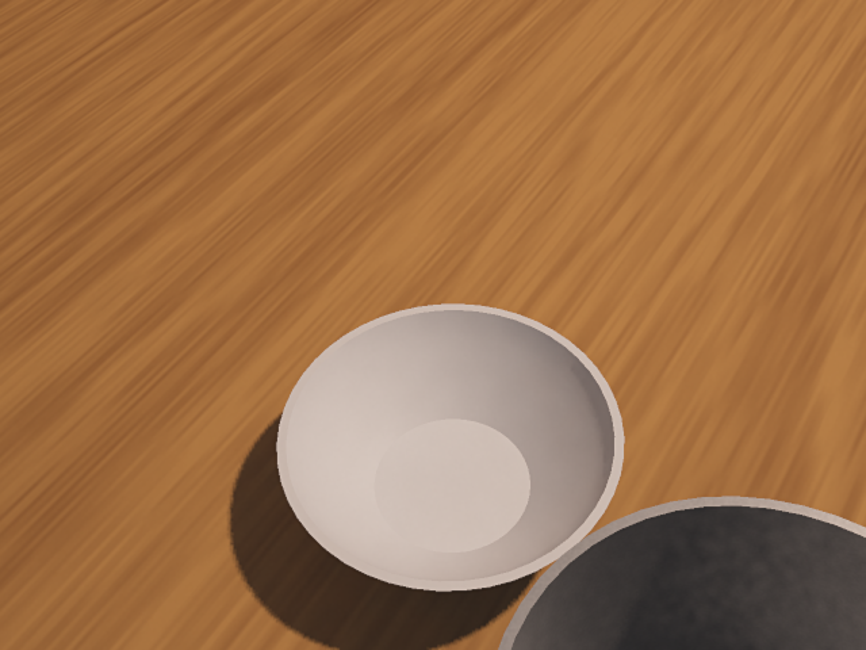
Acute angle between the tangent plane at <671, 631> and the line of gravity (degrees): 5
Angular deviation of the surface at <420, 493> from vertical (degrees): 90
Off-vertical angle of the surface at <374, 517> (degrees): 46
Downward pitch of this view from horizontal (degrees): 48
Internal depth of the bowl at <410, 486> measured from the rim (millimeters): 28
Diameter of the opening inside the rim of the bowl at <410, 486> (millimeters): 97
